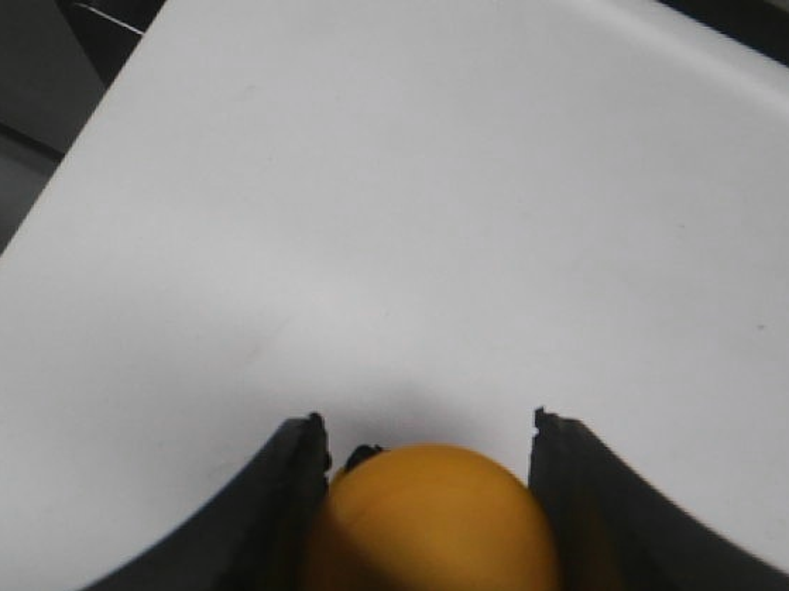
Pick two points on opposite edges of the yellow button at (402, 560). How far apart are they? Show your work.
Actual span ≈ 3.8 cm
Endpoints: (306, 560), (555, 560)
Span in pixels = 555 − 306 = 249 px
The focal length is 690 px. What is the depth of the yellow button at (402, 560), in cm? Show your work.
Depth = focal length × actual span / span in pixels = 690 × 3.8 / 249 = 10.5 cm
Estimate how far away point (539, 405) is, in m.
0.194
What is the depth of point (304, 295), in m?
0.190
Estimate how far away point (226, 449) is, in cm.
18.0
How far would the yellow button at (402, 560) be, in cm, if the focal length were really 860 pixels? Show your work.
Depth = focal length × actual span / span in pixels = 860 × 3.8 / 249 = 13.1 cm
